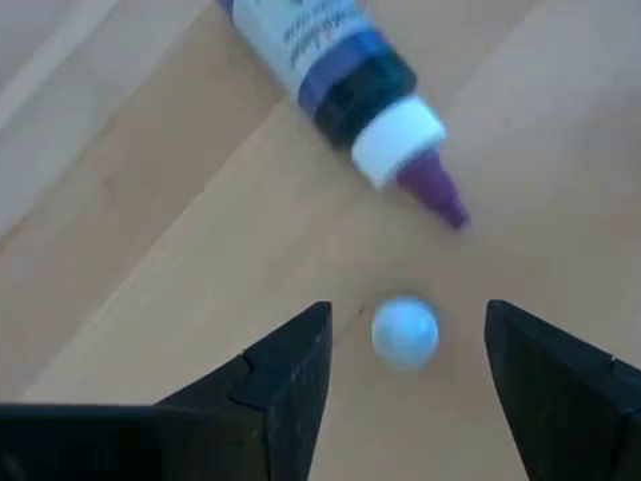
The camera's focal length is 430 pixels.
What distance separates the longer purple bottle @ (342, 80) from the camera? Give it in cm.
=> 12.4cm.
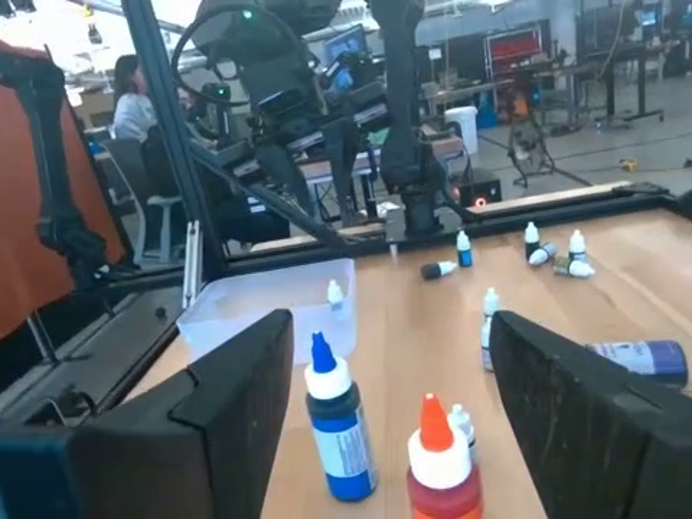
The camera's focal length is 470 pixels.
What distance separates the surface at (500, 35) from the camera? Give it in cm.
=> 417.1cm.
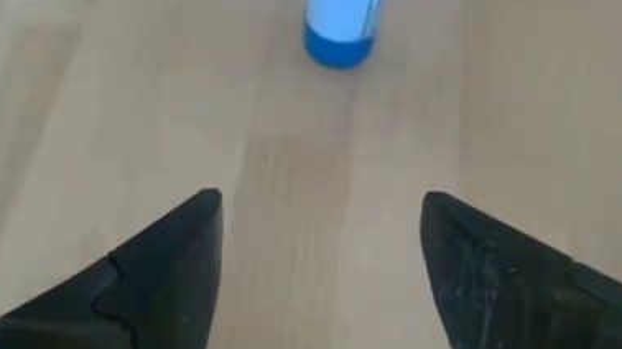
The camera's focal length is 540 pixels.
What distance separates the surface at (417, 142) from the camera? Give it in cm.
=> 24.3cm.
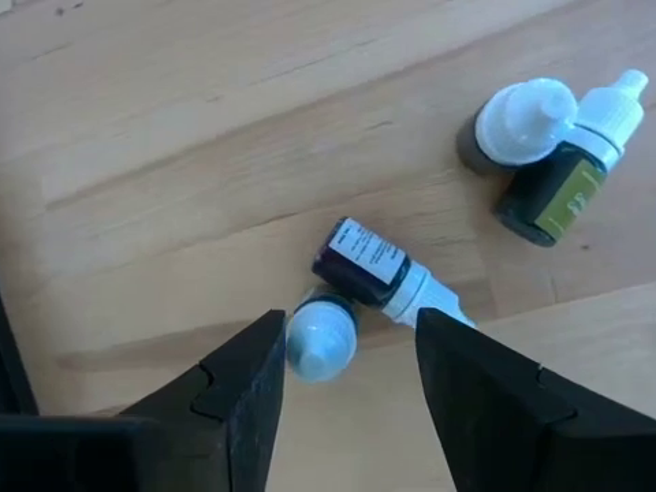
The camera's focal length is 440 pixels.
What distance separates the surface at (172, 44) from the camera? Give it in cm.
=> 13.7cm.
